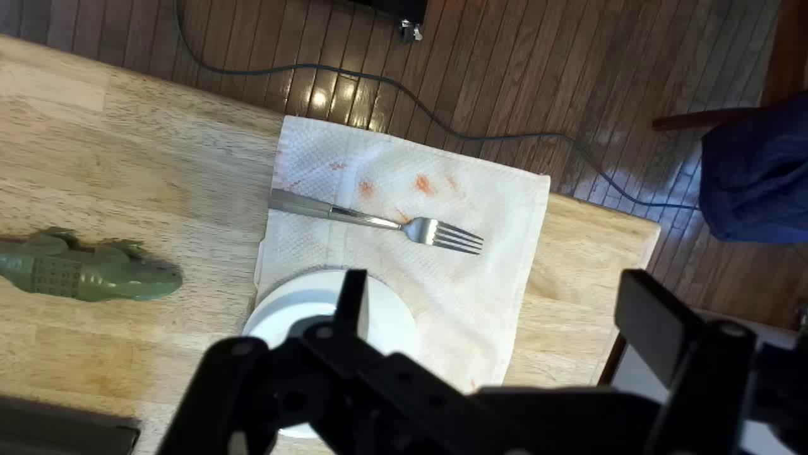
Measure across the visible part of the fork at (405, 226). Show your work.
Actual size ≈ 21.0 cm
Endpoints: (270, 198), (482, 242)
Apparent size = sqrt((482 - 270)^2 + (242 - 198)^2) = 217 px
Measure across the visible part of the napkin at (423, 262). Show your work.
Actual size ≈ 27.5 cm
Endpoints: (267, 223), (525, 289)
Apparent size = sqrt((525 - 267)^2 + (289 - 223)^2) = 266 px
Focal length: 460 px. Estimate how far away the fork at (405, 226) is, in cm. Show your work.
Distance = focal length * actual size / apparent size = 460 * 21.0 / 217 = 44.5 cm
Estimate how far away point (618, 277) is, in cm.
52.1
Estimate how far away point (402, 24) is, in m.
1.180
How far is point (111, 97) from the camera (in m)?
0.387
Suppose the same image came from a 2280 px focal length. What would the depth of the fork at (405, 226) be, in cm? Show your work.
Distance = focal length * actual size / apparent size = 2280 * 21.0 / 217 = 220.6 cm
